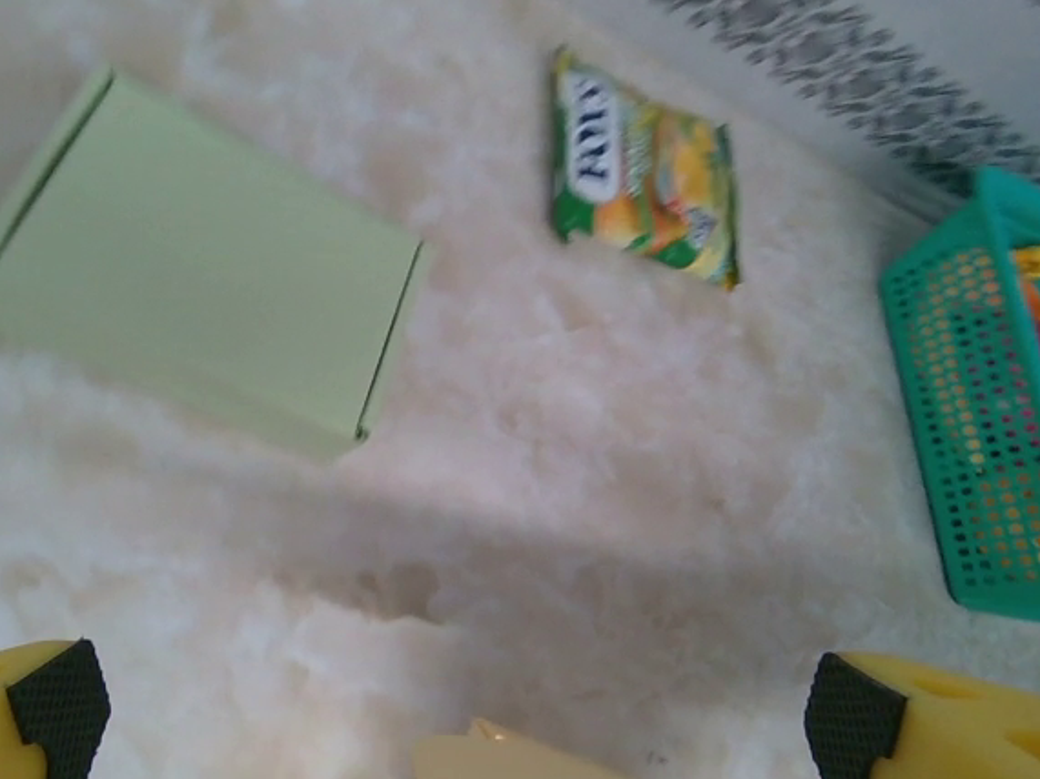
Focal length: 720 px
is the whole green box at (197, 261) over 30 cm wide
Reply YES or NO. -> NO
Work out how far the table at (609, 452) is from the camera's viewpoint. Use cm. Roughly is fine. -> Looks like 41 cm.
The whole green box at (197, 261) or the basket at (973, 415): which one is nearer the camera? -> It's the whole green box.
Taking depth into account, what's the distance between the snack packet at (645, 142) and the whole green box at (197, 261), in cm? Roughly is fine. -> It comes to 31 cm.
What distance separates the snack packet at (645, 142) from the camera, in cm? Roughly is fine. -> Roughly 45 cm.
